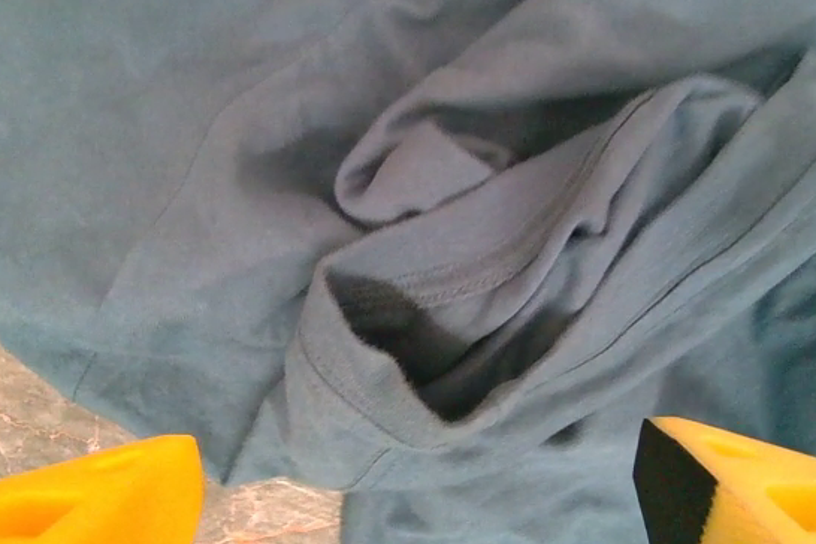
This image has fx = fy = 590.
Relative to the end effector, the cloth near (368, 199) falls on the left.
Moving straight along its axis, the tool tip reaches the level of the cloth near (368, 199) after 7.2 centimetres.
